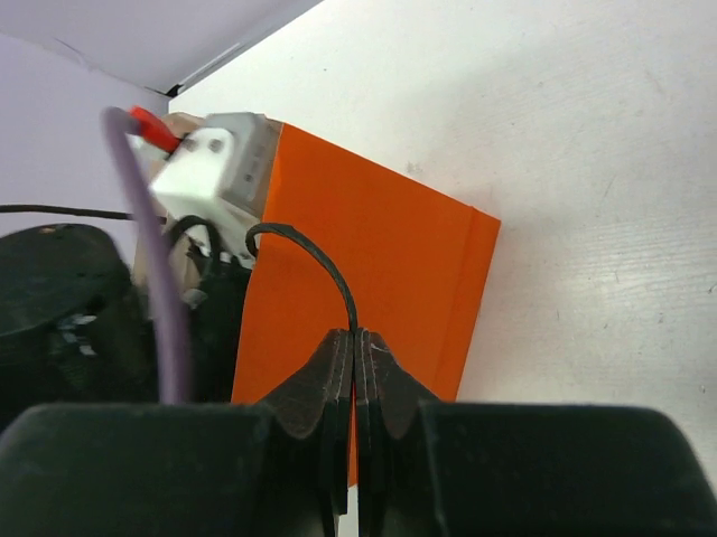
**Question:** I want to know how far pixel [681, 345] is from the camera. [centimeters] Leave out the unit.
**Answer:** 30.8

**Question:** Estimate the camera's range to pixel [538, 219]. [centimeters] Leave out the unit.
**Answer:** 37.8

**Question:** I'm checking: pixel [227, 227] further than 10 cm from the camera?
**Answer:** Yes.

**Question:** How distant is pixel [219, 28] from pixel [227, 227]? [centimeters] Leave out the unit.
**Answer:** 58.0

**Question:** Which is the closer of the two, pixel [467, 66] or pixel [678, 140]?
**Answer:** pixel [678, 140]

